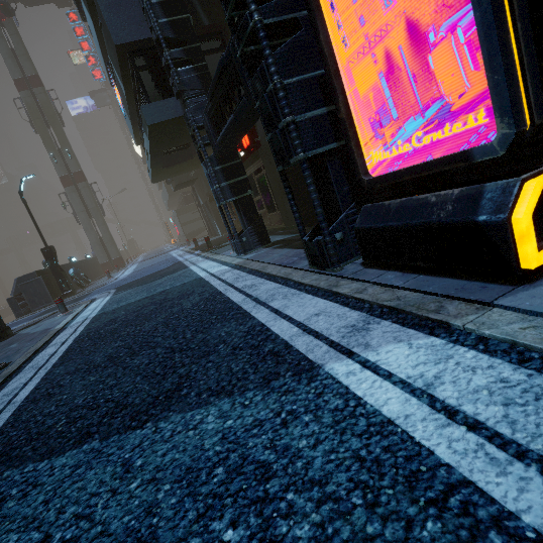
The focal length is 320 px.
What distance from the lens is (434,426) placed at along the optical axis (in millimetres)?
1453

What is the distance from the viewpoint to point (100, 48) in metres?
12.6

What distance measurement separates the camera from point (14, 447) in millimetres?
2575

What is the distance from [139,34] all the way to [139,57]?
1.89 ft

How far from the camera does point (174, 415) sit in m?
2.24

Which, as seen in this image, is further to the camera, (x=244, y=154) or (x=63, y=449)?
(x=244, y=154)

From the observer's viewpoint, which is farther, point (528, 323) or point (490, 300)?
point (490, 300)

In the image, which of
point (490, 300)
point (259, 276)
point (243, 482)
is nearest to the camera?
point (243, 482)

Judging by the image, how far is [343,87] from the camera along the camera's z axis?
3.38 metres

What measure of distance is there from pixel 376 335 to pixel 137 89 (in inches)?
409

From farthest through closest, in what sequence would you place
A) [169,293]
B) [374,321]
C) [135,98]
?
[135,98] → [169,293] → [374,321]

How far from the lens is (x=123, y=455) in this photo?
198cm

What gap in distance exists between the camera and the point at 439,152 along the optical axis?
4.73 m

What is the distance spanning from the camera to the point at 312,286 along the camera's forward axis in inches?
158

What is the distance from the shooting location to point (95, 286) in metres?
19.0

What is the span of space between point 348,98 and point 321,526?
3656 millimetres

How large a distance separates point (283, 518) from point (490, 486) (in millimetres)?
746

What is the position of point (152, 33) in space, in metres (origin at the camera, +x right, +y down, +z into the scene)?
(-2.82, -5.60, 7.48)

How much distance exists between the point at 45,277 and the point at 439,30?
65.8ft

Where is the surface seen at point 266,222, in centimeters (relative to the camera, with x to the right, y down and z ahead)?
(-23, -201, 1330)

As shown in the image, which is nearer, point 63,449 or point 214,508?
point 214,508

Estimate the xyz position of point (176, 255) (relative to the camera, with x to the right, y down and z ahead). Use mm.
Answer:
(-5793, -936, 19141)

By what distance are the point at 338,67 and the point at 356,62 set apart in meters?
2.41
